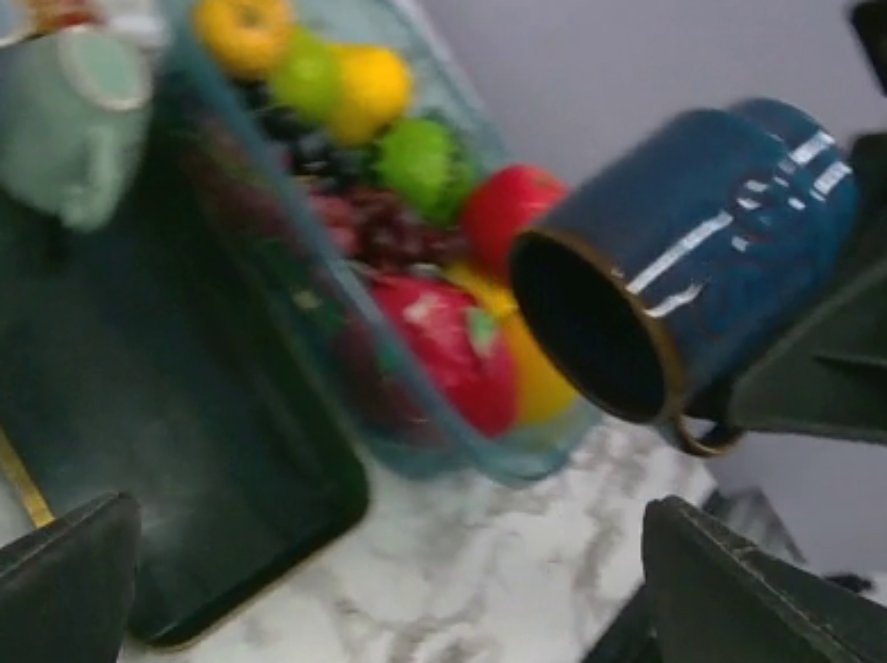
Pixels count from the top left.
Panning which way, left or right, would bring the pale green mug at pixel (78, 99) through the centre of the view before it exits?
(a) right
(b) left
b
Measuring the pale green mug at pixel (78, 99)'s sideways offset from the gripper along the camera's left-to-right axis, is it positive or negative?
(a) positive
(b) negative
b
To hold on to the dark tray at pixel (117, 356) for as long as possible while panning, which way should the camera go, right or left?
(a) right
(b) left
b
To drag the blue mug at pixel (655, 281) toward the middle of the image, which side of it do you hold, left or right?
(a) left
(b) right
a
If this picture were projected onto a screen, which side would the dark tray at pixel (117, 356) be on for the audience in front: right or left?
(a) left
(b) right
a
